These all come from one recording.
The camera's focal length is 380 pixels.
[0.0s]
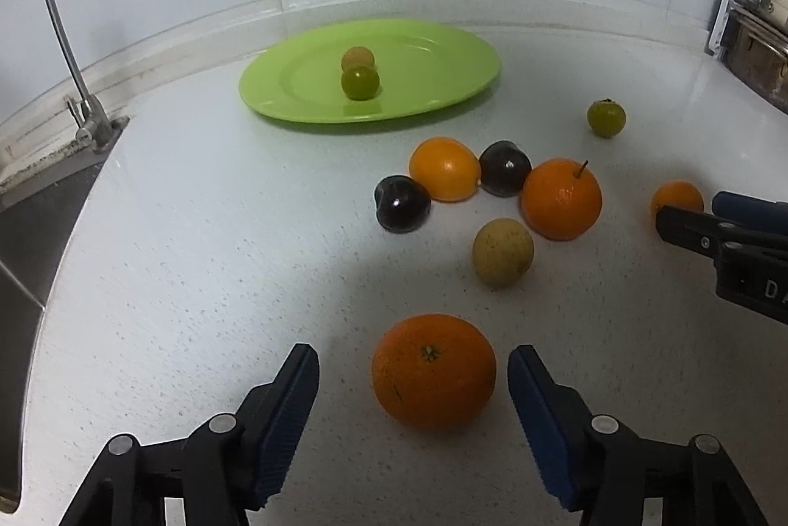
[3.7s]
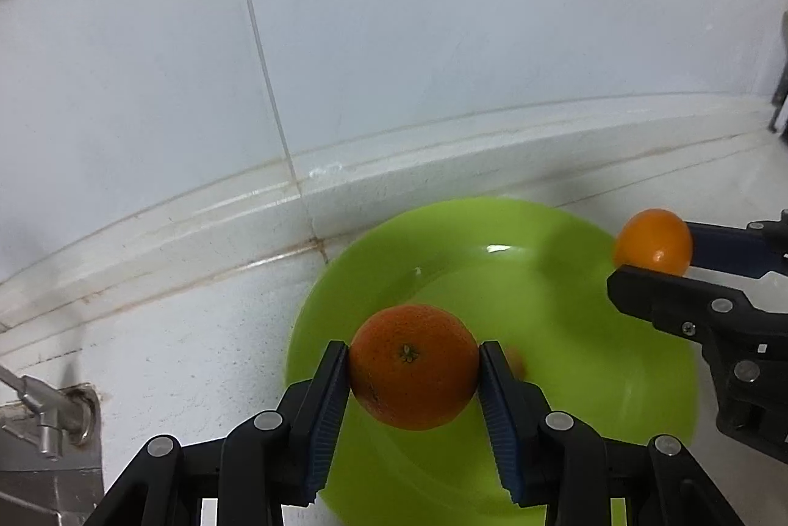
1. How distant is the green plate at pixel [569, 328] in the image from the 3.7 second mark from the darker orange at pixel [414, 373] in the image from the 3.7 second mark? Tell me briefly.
That's roughly 13.3 centimetres.
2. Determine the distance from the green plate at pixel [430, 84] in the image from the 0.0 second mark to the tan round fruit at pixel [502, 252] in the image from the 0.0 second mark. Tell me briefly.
~18.1 centimetres
